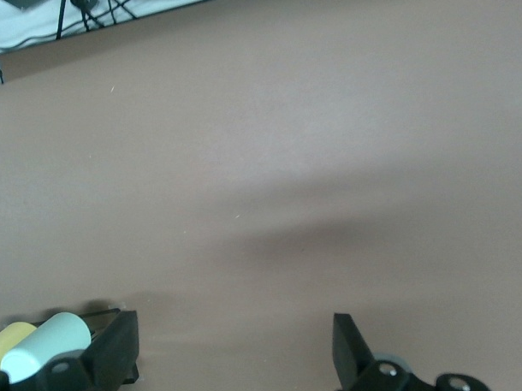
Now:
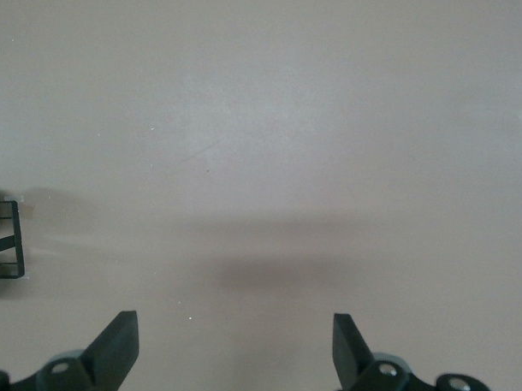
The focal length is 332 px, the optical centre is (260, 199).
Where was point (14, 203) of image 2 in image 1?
[118, 310]
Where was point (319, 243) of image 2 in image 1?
[441, 306]
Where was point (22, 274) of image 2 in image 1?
[137, 376]
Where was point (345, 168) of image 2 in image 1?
[458, 221]
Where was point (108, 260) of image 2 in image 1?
[216, 353]
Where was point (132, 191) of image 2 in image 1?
[228, 282]
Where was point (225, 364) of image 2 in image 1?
out of view
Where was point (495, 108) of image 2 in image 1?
out of view
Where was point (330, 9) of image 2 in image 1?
[410, 49]
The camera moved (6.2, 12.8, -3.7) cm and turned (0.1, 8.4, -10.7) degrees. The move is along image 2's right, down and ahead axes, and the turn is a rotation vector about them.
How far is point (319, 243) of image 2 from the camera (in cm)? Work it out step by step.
Match in image 1: (441, 306)
Lens distortion: small
Without the rotation = (441, 306) rotated by (-0.1, -8.4, 10.7) degrees = (361, 326)
Shift in y = 326 - 243 = 83 px
Pixels from centre = 326 - 199 = 127 px
Depth = (focal length · move down - pixels from centre · move ahead) / shift = (332 · 12.8 - 127 · (-3.7)) / 83 = (4249.6 - (-469.9)) / 83 = 4719.5 / 83 = 56.9 cm
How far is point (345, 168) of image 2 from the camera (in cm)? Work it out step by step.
Match in image 1: (458, 221)
Lens distortion: small
Without the rotation = (458, 221) rotated by (-0.1, -8.4, 10.7) degrees = (390, 250)
Shift in y = 250 - 168 = 82 px
Pixels from centre = 250 - 199 = 51 px
Depth = (focal length · move down - pixels from centre · move ahead) / shift = (332 · 12.8 - 51 · (-3.7)) / 82 = (4249.6 - (-188.7)) / 82 = 4438.3 / 82 = 54.1 cm
